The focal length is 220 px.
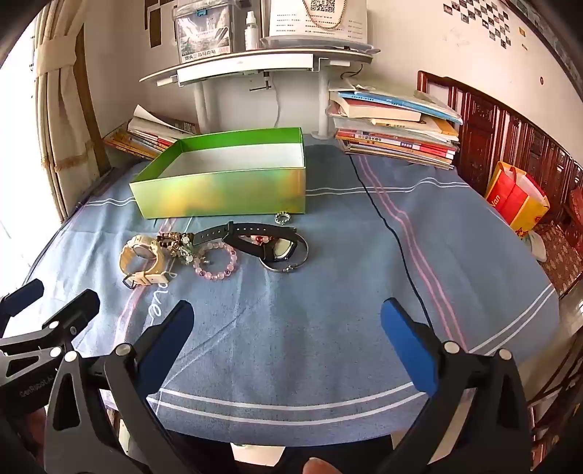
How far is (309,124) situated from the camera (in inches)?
24.56

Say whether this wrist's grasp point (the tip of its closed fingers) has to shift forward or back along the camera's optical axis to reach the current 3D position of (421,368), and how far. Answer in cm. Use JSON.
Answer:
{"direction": "back", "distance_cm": 6.8}

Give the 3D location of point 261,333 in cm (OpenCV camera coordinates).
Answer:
(-2.5, 8.8, 19.1)

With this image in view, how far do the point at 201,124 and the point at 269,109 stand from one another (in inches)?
8.17

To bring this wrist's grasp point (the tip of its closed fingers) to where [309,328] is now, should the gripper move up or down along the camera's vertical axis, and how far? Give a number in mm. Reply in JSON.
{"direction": "down", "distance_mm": 47}

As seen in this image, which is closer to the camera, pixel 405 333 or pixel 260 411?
pixel 405 333

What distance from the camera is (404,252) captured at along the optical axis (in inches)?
9.91

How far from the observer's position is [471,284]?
208 millimetres

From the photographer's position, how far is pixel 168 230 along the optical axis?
0.306 m

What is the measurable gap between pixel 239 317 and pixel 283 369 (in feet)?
0.217

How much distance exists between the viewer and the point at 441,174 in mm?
408

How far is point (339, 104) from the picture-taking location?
43.0 cm

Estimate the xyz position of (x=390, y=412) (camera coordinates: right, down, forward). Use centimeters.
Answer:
(8.3, 14.2, 12.5)

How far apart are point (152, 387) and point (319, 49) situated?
0.449 meters

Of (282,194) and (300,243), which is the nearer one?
(300,243)

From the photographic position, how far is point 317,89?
1.780 feet

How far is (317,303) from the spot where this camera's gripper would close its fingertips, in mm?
92

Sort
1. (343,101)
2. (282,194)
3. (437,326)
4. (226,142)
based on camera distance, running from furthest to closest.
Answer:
(226,142)
(343,101)
(282,194)
(437,326)

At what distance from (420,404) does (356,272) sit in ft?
0.518

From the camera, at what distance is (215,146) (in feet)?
1.438

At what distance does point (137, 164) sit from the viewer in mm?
529

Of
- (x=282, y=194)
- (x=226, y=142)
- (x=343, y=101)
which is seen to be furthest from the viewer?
(x=226, y=142)

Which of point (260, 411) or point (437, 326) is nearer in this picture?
point (260, 411)

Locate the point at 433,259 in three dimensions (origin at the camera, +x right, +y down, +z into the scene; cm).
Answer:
(18.6, 2.9, 24.5)

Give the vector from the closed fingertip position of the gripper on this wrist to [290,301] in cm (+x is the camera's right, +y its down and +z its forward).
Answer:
(0.1, 2.7, 8.7)

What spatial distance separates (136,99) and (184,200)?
1.881 ft

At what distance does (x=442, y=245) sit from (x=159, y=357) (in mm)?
329
